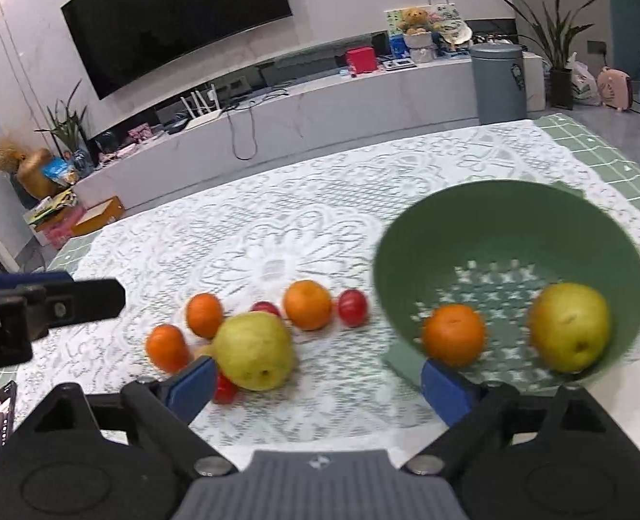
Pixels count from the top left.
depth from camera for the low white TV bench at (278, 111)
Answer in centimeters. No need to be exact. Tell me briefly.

Its depth is about 167 cm.

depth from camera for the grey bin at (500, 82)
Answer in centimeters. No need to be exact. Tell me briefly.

Its depth is about 130 cm.

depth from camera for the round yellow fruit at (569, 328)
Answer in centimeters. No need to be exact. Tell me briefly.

Its depth is about 19 cm.

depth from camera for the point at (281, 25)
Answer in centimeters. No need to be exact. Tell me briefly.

Its depth is about 160 cm.

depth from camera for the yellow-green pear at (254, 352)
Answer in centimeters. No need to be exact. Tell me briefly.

Its depth is about 25 cm.

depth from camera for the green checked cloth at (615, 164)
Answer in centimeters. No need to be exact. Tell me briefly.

Its depth is about 39 cm.

